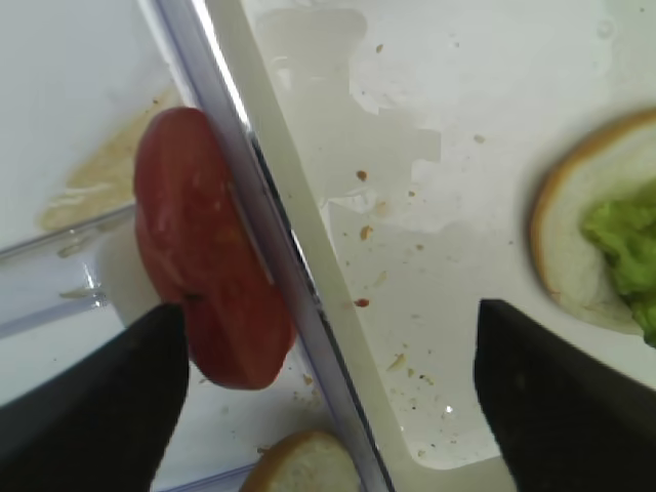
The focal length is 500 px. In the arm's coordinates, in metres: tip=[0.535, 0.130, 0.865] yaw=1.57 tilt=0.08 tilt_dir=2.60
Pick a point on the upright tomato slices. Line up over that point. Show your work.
Upright tomato slices: at (205, 267)
Spot straight below the gripper: (321, 232)
Error right in the image: about -0.034 m
Error up in the image: about 0.009 m (as if seen from straight overhead; perspective puts the point's pixel below the landing spot)
Image right, in the arm's axes = (cos(yaw), sin(yaw)) = (cos(1.57), sin(1.57)) = (0.001, 1.000)
Image up, in the arm's axes = (-sin(yaw), cos(yaw)) = (-1.000, 0.001)
Move = error right * image right + error up * image up = -0.034 * (0.001, 1.000) + 0.009 * (-1.000, 0.001) = (-0.009, -0.034) m
Target = tip + move = (0.535, 0.130) + (-0.009, -0.034) = (0.526, 0.096) m
Distance to move = sqrt((-0.009)^2 + (-0.034)^2) = 0.035 m
Lined up to begin with (within 0.02 m)? 0.035 >= 0.02, so no
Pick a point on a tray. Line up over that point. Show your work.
Tray: at (410, 205)
Spot straight below the gripper: (321, 232)
Error right in the image: about 0.035 m
Error up in the image: about 0.010 m
Image right, in the arm's axes = (cos(yaw), sin(yaw)) = (cos(1.57), sin(1.57)) = (0.001, 1.000)
Image up, in the arm's axes = (-sin(yaw), cos(yaw)) = (-1.000, 0.001)
Move = error right * image right + error up * image up = 0.035 * (0.001, 1.000) + 0.010 * (-1.000, 0.001) = (-0.010, 0.035) m
Target = tip + move = (0.535, 0.130) + (-0.010, 0.035) = (0.525, 0.165) m
Distance to move = sqrt((-0.010)^2 + 0.035^2) = 0.036 m
Lined up to begin with (within 0.02 m)? 0.036 >= 0.02, so no
